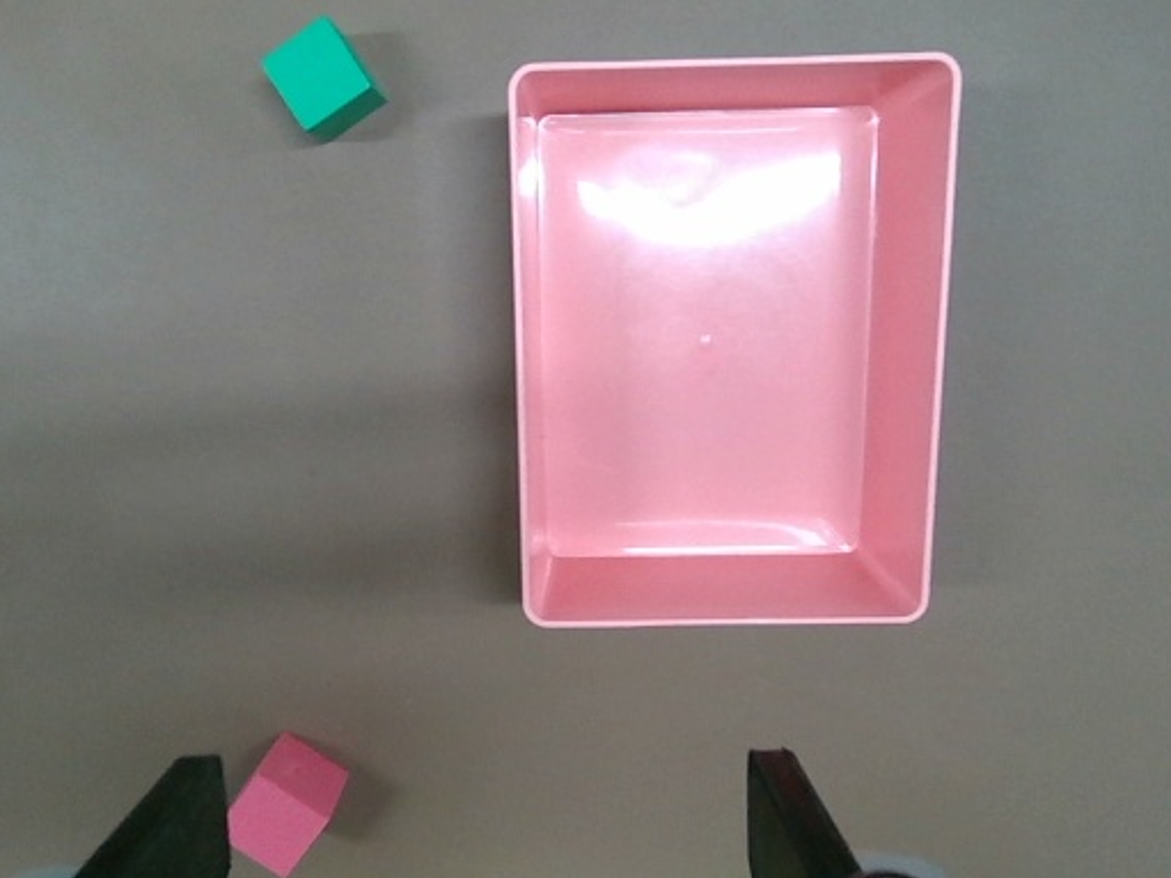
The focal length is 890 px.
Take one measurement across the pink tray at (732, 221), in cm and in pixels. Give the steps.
Actual size ≈ 32.3 cm
Opposite edges: (734, 59), (744, 621)
Size in pixels = sqrt((744 - 734)^2 + (621 - 59)^2) = 562 px
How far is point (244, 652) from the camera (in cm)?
65.2
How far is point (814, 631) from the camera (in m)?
0.633
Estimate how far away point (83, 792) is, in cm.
68.2
